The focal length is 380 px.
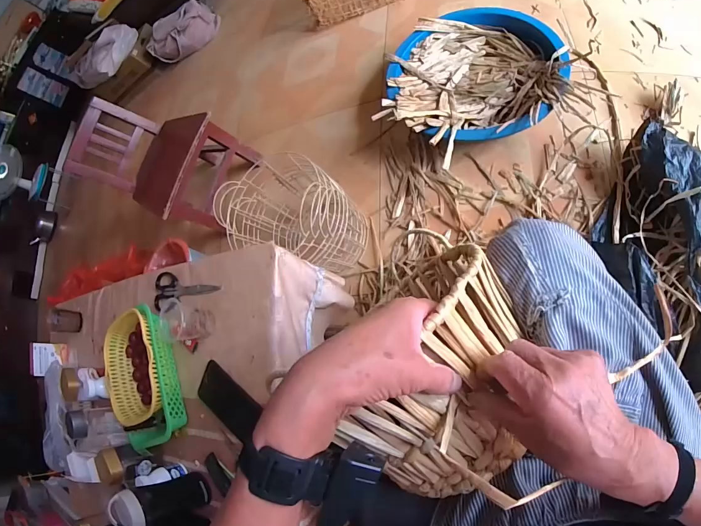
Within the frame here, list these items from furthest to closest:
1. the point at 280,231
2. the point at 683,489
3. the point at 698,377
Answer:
the point at 280,231 → the point at 698,377 → the point at 683,489

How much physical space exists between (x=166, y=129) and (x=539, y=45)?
1.104 m

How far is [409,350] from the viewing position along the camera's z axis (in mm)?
256

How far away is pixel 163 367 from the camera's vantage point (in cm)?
60.3

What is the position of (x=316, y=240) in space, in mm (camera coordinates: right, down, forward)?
(-70, -45, 777)

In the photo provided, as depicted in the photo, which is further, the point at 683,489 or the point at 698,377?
the point at 698,377

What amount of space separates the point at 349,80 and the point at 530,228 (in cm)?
98.3

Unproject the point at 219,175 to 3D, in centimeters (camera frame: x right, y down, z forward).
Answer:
(-41.6, -27.3, 111.9)

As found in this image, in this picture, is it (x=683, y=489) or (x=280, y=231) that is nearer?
(x=683, y=489)

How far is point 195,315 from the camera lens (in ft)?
2.018

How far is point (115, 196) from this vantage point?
164.6 centimetres

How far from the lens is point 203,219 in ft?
4.202

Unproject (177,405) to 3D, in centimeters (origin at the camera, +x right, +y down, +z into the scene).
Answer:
(-32.2, 23.3, 59.6)

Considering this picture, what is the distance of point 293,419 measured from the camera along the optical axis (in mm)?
218

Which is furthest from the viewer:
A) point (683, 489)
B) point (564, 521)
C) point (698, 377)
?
point (698, 377)

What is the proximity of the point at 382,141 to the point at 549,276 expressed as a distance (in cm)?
78.7

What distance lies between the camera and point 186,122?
1010 millimetres

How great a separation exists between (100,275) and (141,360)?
0.794 metres

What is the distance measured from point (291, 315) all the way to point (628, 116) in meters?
0.928

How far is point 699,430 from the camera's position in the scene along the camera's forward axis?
258 millimetres

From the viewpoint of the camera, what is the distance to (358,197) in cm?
103.8

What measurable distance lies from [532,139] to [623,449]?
833 mm
